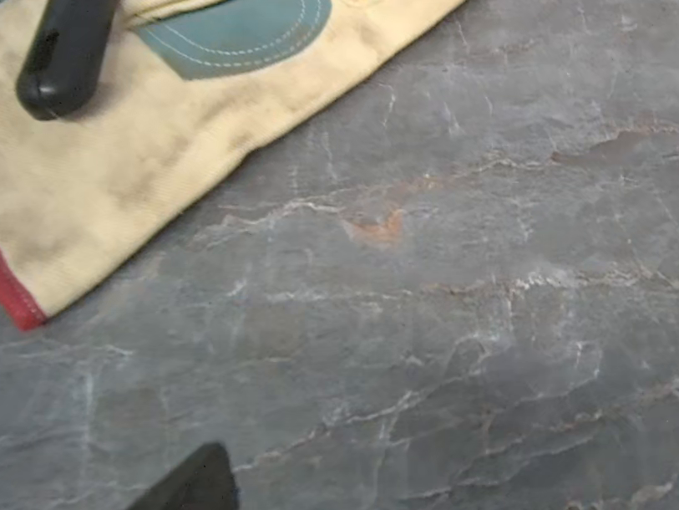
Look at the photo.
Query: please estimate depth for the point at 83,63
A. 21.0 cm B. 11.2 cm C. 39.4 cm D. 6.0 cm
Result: A
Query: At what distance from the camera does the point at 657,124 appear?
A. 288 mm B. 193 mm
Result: B
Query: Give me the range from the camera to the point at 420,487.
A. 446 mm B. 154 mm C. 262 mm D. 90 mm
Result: B
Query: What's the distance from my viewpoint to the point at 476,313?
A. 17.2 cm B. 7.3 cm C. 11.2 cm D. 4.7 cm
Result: A
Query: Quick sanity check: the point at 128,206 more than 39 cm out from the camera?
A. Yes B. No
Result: B
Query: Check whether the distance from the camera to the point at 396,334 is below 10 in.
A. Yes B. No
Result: A
